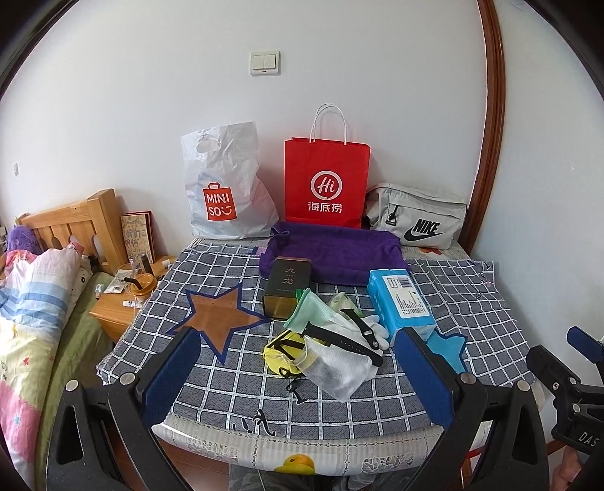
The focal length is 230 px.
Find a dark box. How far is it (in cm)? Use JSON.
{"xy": [287, 285], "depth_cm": 41.4}
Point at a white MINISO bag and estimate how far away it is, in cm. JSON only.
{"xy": [227, 196], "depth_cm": 54.1}
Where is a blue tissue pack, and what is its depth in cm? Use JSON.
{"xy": [400, 298], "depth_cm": 39.9}
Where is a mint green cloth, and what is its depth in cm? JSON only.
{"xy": [310, 312], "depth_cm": 35.1}
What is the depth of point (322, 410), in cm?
28.6
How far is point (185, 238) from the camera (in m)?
0.852
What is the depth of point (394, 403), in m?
0.287
